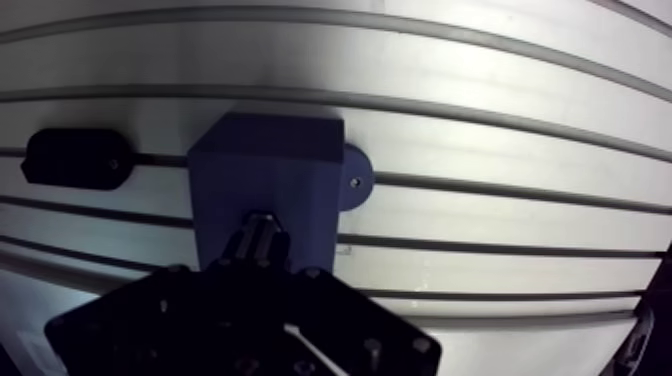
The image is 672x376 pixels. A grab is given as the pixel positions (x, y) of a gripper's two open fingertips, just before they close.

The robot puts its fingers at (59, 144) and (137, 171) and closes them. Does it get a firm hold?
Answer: No

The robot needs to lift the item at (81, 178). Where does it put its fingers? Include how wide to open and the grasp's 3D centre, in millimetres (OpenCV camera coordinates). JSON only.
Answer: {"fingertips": [[72, 114], [84, 193]], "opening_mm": 65, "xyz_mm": [-193, -32, 243]}

